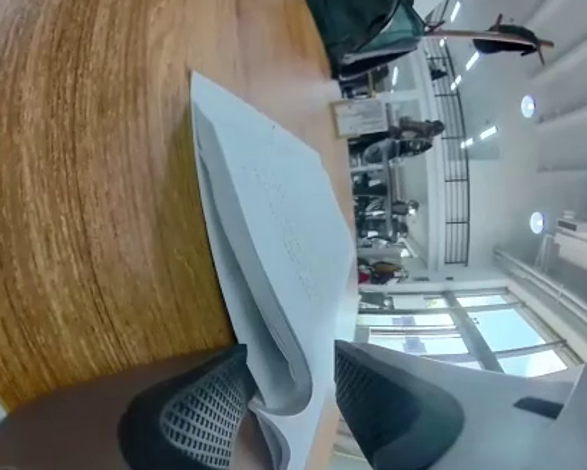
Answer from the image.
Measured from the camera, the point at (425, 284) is 4.8 m away.
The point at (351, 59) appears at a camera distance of 0.6 m.
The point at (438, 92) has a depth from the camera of 4.4 m.
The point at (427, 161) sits 5.0 m from the camera.
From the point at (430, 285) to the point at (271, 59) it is 5.9 m.
